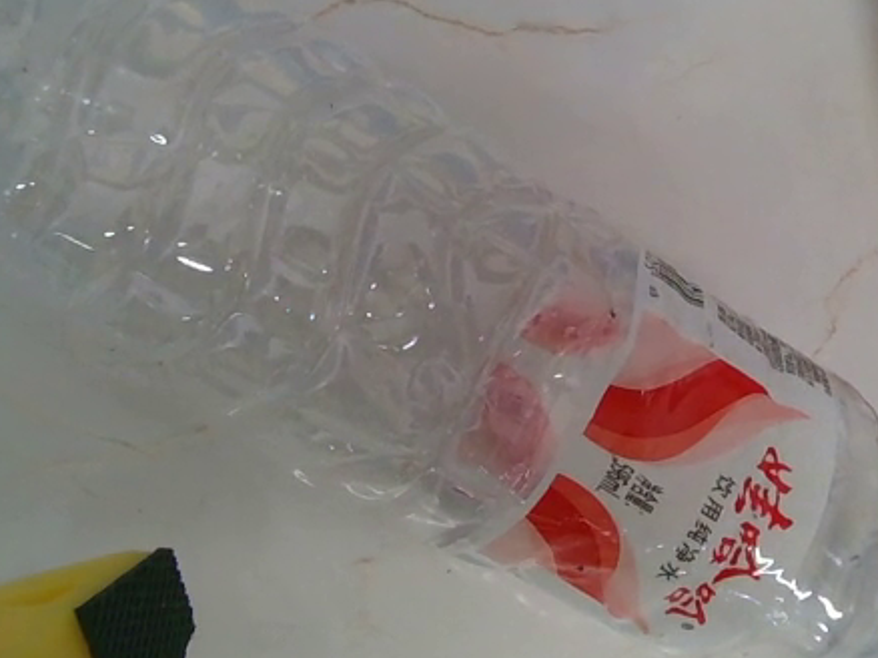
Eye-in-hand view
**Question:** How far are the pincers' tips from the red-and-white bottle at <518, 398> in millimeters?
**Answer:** 33 mm.

